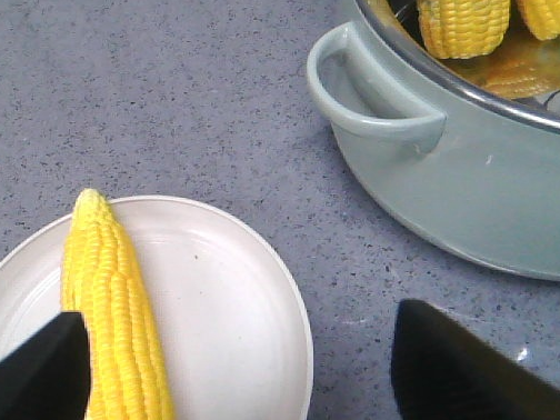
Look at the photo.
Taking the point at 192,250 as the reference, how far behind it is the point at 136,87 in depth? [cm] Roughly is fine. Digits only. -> 9
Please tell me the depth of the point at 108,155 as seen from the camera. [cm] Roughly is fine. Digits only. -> 39
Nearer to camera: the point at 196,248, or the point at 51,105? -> point at 196,248
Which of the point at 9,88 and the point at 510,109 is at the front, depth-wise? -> point at 510,109
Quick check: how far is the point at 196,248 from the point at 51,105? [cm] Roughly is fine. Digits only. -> 18
